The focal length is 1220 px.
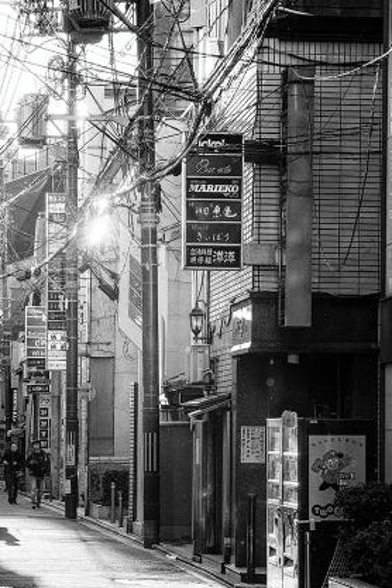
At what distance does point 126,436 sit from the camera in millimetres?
45917

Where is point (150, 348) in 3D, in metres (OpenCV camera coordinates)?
(-0.98, 1.18, 26.25)

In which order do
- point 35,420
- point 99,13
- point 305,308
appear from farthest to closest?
point 35,420
point 99,13
point 305,308

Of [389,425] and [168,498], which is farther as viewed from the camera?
[168,498]

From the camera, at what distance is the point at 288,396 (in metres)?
23.5

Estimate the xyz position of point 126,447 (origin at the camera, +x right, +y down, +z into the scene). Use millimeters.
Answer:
(-2618, 5769, 45709)

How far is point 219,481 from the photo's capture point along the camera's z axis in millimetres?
25830

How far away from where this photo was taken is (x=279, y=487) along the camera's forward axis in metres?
18.1

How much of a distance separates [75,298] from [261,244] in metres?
15.7

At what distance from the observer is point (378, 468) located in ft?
60.4

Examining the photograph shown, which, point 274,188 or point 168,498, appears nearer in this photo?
point 274,188

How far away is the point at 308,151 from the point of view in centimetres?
2141

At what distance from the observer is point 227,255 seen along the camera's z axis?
21102 mm

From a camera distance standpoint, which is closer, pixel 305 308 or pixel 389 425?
pixel 389 425

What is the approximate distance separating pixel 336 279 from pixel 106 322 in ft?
82.1

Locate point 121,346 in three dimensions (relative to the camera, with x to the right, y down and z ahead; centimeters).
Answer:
(-277, 195, 4568)

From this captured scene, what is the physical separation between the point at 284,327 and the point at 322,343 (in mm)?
772

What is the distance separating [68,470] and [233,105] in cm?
1574

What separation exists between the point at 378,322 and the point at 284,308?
2050mm

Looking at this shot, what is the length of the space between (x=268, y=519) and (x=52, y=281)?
2777 centimetres

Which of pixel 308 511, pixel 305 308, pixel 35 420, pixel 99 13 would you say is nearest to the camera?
pixel 308 511

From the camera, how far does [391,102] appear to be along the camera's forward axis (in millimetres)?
17961

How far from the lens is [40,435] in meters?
60.8
